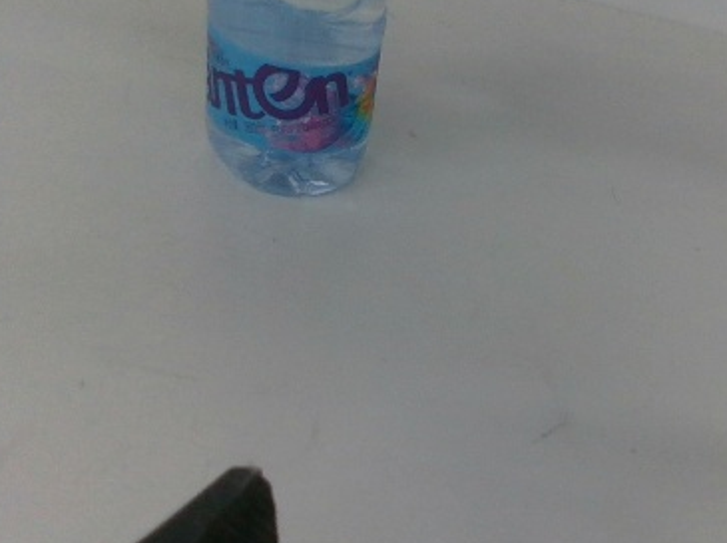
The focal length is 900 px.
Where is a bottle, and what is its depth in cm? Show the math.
Location: (299, 68)
Endpoints: (208, 61), (377, 64)
Apparent size = √((377 − 208)² + (64 − 61)²) = 169 px
Physical size ≈ 6.4 cm
Distance = focal length × physical size ÷ apparent size = 900 × 6.4 ÷ 169 = 34.1 cm
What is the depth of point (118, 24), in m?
0.44
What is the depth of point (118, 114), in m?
0.39
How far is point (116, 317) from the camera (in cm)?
30.2
